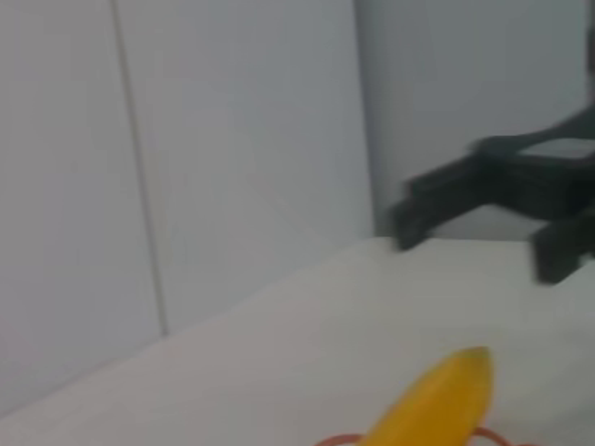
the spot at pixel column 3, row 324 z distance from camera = 0.571 metres
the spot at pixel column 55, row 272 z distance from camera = 0.606 metres
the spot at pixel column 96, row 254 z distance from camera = 0.638 metres
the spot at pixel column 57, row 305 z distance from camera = 0.608 metres
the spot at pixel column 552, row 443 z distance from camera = 0.460 metres
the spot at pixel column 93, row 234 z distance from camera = 0.634 metres
